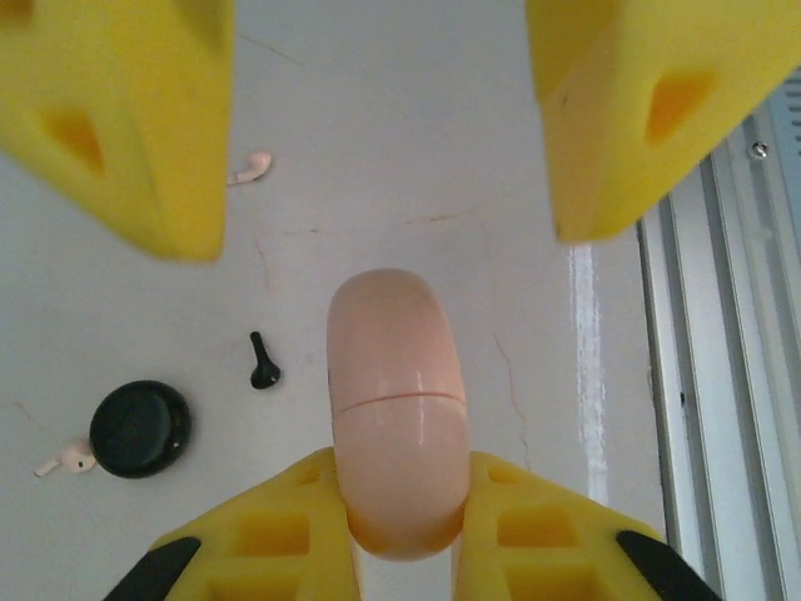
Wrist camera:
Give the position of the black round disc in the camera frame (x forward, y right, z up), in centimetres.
[24.7, -13.2, -6.6]
